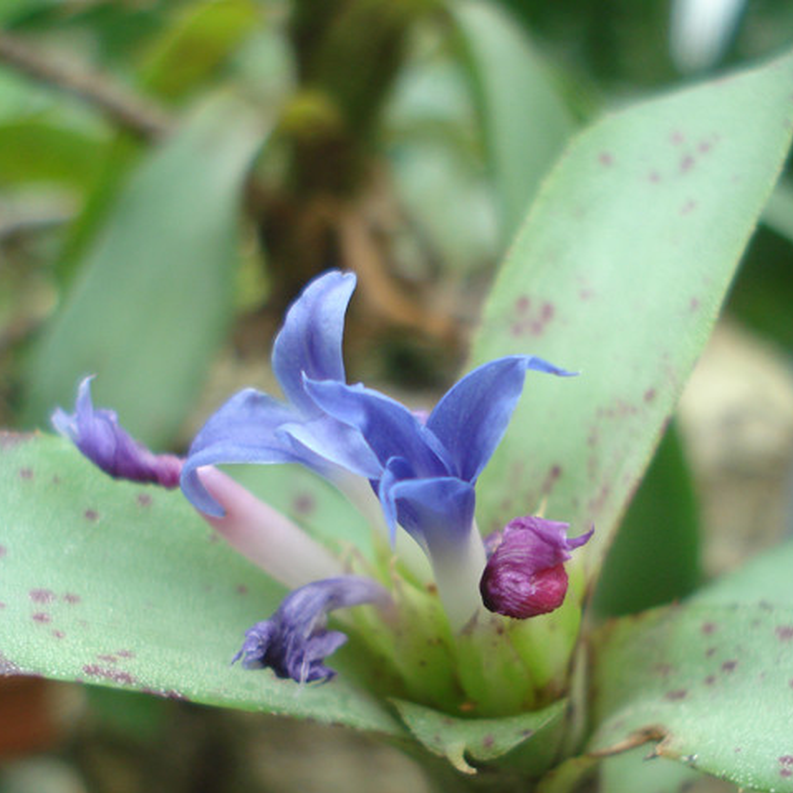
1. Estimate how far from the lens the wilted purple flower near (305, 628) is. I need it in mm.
136 millimetres.
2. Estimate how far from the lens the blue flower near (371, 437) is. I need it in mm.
134 millimetres.
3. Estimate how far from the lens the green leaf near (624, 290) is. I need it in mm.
169 millimetres.
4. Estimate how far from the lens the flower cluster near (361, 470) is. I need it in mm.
135 millimetres.
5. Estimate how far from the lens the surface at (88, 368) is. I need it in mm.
230 millimetres.
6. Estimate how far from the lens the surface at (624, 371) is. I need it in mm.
165 millimetres.
